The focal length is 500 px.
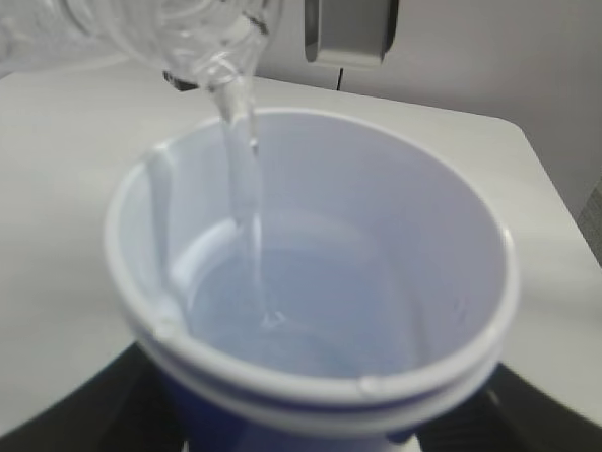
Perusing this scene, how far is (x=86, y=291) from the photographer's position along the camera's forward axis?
1.014ft

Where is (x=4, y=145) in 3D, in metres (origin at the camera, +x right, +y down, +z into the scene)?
(-0.256, -0.069, 0.429)

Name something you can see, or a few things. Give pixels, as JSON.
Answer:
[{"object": "cup", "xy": [312, 291]}]

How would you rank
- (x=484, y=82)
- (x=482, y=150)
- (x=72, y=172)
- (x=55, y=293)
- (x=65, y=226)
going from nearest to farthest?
(x=55, y=293)
(x=65, y=226)
(x=72, y=172)
(x=482, y=150)
(x=484, y=82)

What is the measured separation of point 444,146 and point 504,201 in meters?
0.11

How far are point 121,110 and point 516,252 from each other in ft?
1.32

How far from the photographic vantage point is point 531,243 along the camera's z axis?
0.43m

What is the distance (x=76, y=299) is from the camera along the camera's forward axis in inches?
11.92

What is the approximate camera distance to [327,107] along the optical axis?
23.86 inches

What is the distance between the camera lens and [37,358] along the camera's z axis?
26.6 centimetres

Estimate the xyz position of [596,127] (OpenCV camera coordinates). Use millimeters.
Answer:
(383, -128, 659)

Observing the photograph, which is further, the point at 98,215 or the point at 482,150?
the point at 482,150

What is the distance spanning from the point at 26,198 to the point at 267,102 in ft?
0.99

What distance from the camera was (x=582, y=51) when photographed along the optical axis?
1.993 ft

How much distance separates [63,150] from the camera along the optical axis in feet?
1.43

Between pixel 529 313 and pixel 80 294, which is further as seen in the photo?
pixel 529 313

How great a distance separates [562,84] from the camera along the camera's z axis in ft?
2.08

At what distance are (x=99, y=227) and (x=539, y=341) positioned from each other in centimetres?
31.3
